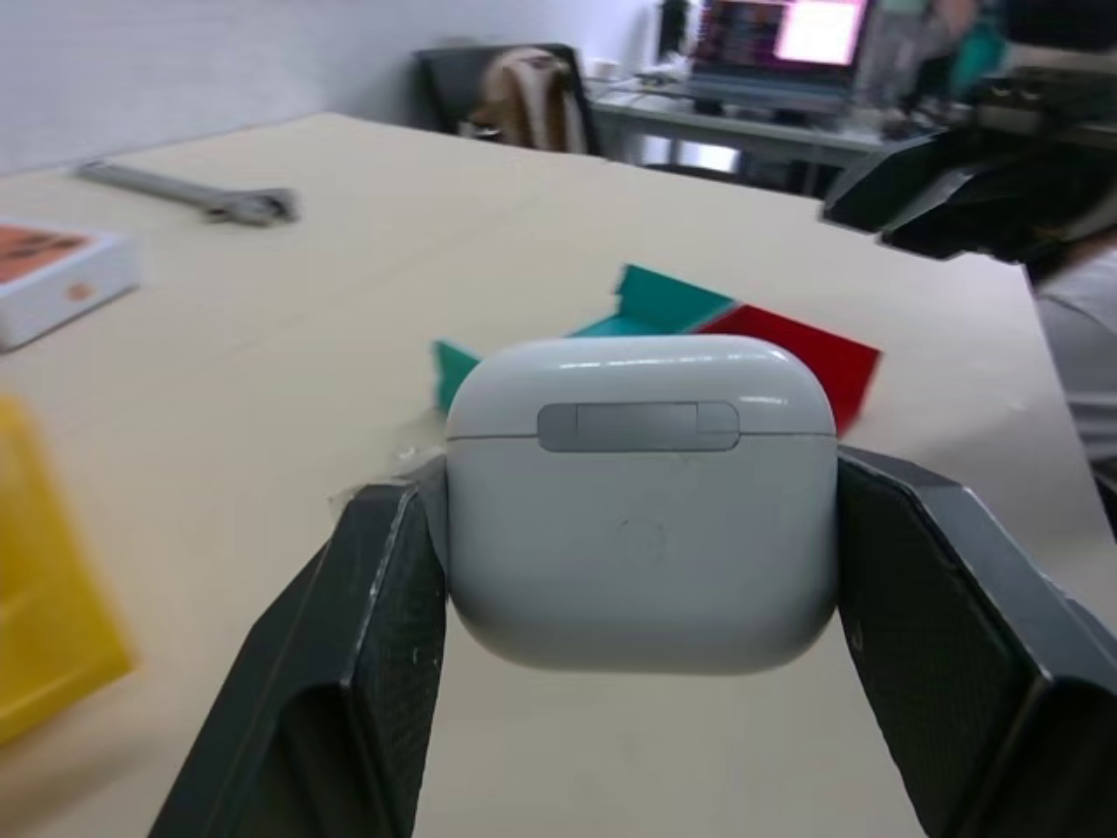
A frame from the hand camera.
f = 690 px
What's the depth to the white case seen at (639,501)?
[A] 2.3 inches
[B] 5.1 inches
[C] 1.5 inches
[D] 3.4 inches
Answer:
D
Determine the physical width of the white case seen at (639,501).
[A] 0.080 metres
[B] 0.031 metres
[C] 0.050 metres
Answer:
C
